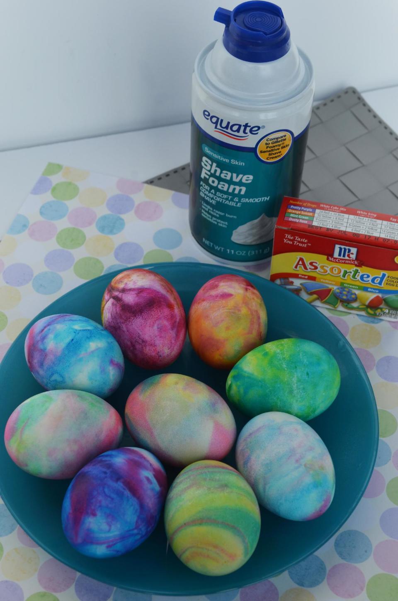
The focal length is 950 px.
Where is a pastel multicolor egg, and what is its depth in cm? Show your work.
Pixel: (61, 432)
Endpoints: (5, 445), (121, 419)
Span in the image = √((121 - 5)² + (445 - 419)²) = 119 px
Physical span ≈ 5.7 cm
Depth = focal length · physical span / span in the image = 950 · 5.7 / 119 = 45.5 cm
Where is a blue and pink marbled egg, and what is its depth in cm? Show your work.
Pixel: (115, 502)
Endpoints: (76, 549), (153, 455)
Span in the image = √((153 - 76)² + (549 - 455)²) = 122 px
Physical span ≈ 5.6 cm
Depth = focal length · physical span / span in the image = 950 · 5.6 / 122 = 43.6 cm
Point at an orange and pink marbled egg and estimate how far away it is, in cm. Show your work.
Pixel: (226, 320)
Endpoints: (214, 367), (239, 275)
Span in the image = √((239 - 214)² + (367 - 275)²) = 95 px
Physical span ≈ 5.0 cm
Depth = focal length · physical span / span in the image = 950 · 5.0 / 95 = 50.0 cm
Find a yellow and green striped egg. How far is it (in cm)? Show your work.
Pixel: (212, 519)
Endpoints: (203, 461), (220, 575)
Span in the image = √((220 - 203)² + (575 - 461)²) = 115 px
Physical span ≈ 5.3 cm
Depth = focal length · physical span / span in the image = 950 · 5.3 / 115 = 43.8 cm
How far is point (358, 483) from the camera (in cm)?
47.6
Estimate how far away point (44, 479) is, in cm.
47.7
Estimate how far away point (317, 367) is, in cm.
47.8
